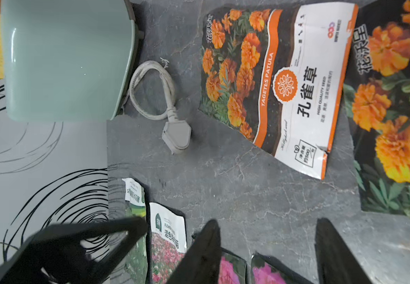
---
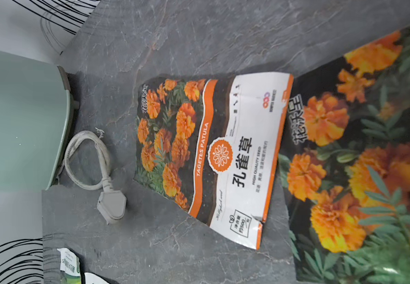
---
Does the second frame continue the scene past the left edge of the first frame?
No
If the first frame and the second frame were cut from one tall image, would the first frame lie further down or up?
Down
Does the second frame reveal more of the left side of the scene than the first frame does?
No
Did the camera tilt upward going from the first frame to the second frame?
Yes
